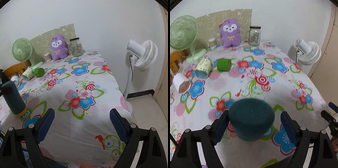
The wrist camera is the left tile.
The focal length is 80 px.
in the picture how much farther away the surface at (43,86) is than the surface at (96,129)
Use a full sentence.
The distance from the camera to the surface at (43,86) exceeds that to the surface at (96,129) by 17.3 centimeters.
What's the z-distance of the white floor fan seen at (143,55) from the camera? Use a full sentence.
Seen from the camera, the white floor fan seen at (143,55) lies at a depth of 45.1 centimeters.
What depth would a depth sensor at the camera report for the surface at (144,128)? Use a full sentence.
From where the picture was taken, the surface at (144,128) is about 60.2 centimeters away.
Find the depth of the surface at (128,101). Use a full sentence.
The z-distance from the camera to the surface at (128,101) is 95.6 centimeters.
